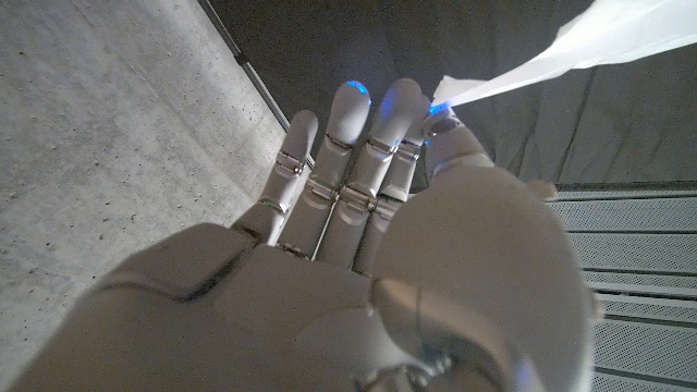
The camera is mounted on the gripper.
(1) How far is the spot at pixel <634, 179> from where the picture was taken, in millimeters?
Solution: Relative to the camera, the spot at pixel <634, 179> sits at a depth of 615 mm.
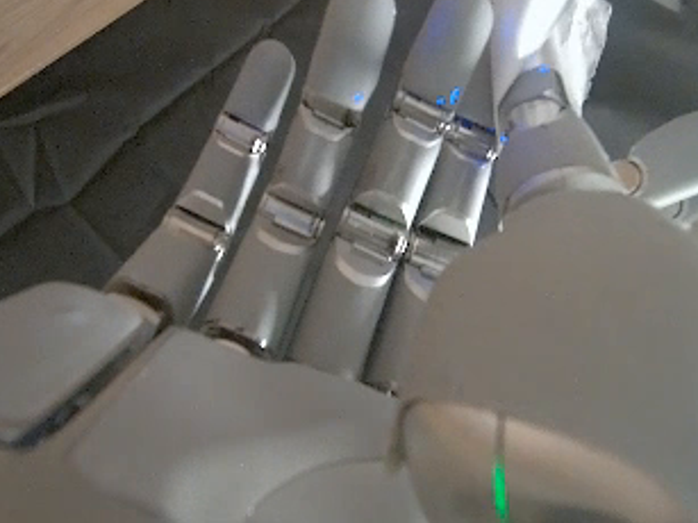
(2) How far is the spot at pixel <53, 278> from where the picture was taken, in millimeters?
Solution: Relative to the camera, the spot at pixel <53, 278> sits at a depth of 538 mm.
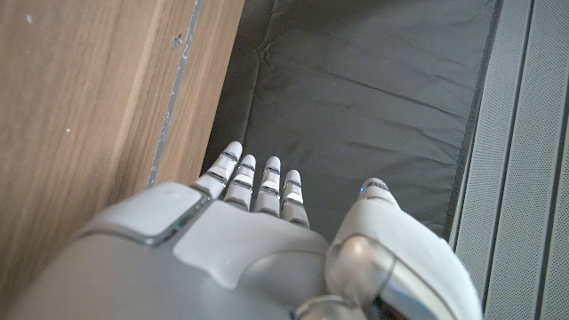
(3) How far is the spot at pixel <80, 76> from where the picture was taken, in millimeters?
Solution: Relative to the camera, the spot at pixel <80, 76> sits at a depth of 130 mm.
